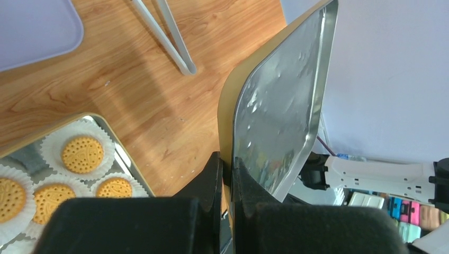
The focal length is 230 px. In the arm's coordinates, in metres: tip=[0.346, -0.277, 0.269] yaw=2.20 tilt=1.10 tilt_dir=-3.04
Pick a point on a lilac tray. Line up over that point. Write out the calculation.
Lilac tray: at (41, 25)
Where the gripper would land: (116, 141)
Gap right in the picture ≈ -0.078 m
Gap up in the picture ≈ 0.141 m
Picture right, in the arm's axes = (cos(yaw), sin(yaw)) = (cos(2.20), sin(2.20)) = (-0.589, 0.808)
Picture up, in the arm's axes = (-sin(yaw), cos(yaw)) = (-0.808, -0.589)
Move = gap right × picture right + gap up × picture up = -0.078 × (-0.589, 0.808) + 0.141 × (-0.808, -0.589) = (-0.068, -0.146) m
Target = tip + move = (0.346, -0.277) + (-0.068, -0.146) = (0.278, -0.423) m
Length of the move = √((-0.068)² + (-0.146)²) = 0.161 m
Lined up already (within 0.02 m)? 0.161 ≥ 0.02, so no
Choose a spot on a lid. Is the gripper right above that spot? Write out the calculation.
Lid: at (273, 88)
Where the gripper would land: (116, 141)
Gap right in the picture ≈ 0.040 m
Gap up in the picture ≈ 0.050 m
Picture right, in the arm's axes = (cos(yaw), sin(yaw)) = (cos(2.20), sin(2.20)) = (-0.589, 0.808)
Picture up, in the arm's axes = (-sin(yaw), cos(yaw)) = (-0.808, -0.589)
Move = gap right × picture right + gap up × picture up = 0.040 × (-0.589, 0.808) + 0.050 × (-0.808, -0.589) = (-0.064, 0.003) m
Target = tip + move = (0.346, -0.277) + (-0.064, 0.003) = (0.282, -0.274) m
Length of the move = √((-0.064)² + 0.003²) = 0.064 m
Lined up (within 0.02 m)? 0.064 ≥ 0.02, so no
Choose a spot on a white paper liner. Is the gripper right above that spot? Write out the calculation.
White paper liner: at (81, 128)
Where the gripper would land: (116, 141)
Gap right in the picture ≈ -0.037 m
Gap up in the picture ≈ 0.017 m
Picture right, in the arm's axes = (cos(yaw), sin(yaw)) = (cos(2.20), sin(2.20)) = (-0.589, 0.808)
Picture up, in the arm's axes = (-sin(yaw), cos(yaw)) = (-0.808, -0.589)
Move = gap right × picture right + gap up × picture up = -0.037 × (-0.589, 0.808) + 0.017 × (-0.808, -0.589) = (0.008, -0.040) m
Target = tip + move = (0.346, -0.277) + (0.008, -0.040) = (0.354, -0.317) m
Length of the move = √(0.008² + (-0.040)²) = 0.041 m
Lined up (within 0.02 m)? 0.041 ≥ 0.02, so no
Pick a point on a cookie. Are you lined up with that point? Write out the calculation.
Cookie: at (81, 155)
Where the gripper would land: (116, 141)
Gap right in the picture ≈ -0.035 m
Gap up in the picture ≈ -0.019 m
Picture right, in the arm's axes = (cos(yaw), sin(yaw)) = (cos(2.20), sin(2.20)) = (-0.589, 0.808)
Picture up, in the arm's axes = (-sin(yaw), cos(yaw)) = (-0.808, -0.589)
Move = gap right × picture right + gap up × picture up = -0.035 × (-0.589, 0.808) + (-0.019) × (-0.808, -0.589) = (0.036, -0.017) m
Target = tip + move = (0.346, -0.277) + (0.036, -0.017) = (0.382, -0.294) m
Length of the move = √(0.036² + (-0.017)²) = 0.040 m
Lined up (within 0.02 m)? 0.040 ≥ 0.02, so no
